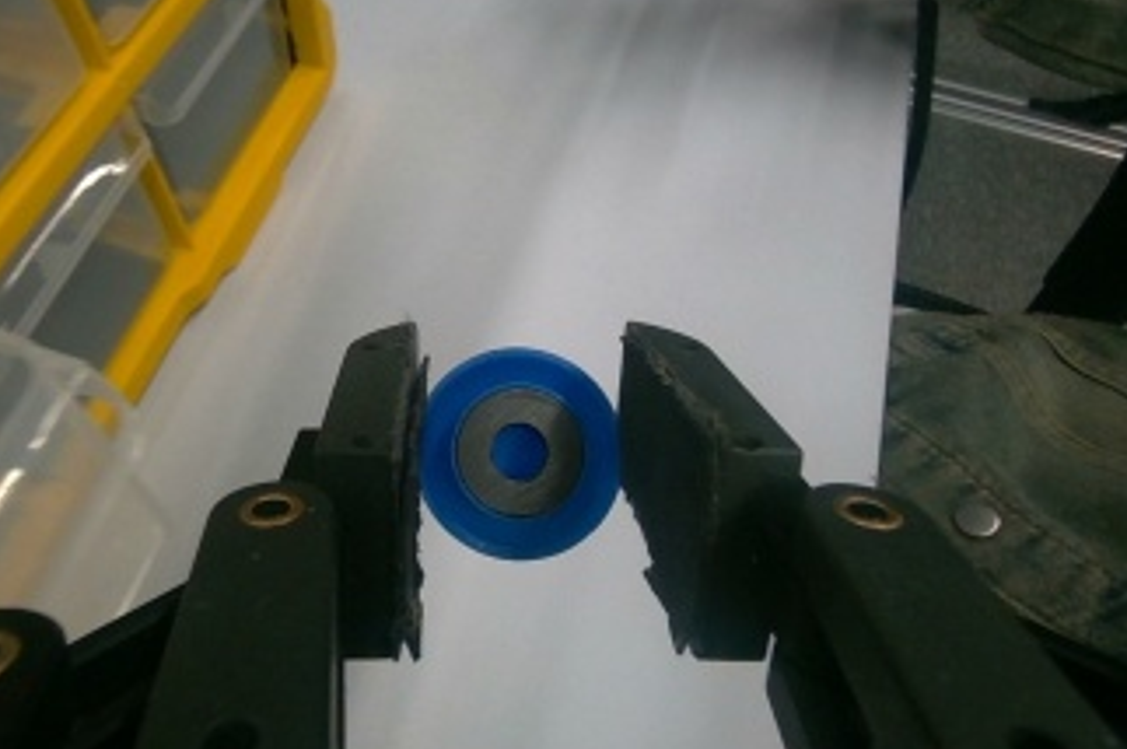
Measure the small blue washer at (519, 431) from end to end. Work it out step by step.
Real span ≈ 2.4 cm
Opposite edges: (519, 348), (519, 558)
Span in pixels = 558 − 348 = 210 px
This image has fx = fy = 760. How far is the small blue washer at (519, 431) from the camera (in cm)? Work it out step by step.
Distance = focal length × real span / span in pixels = 760 × 2.4 / 210 = 8.7 cm
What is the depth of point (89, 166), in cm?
24.2
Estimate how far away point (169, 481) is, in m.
0.300
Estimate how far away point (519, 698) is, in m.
0.264
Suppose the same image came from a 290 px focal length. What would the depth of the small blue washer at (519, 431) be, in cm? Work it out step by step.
Distance = focal length × real span / span in pixels = 290 × 2.4 / 210 = 3.3 cm
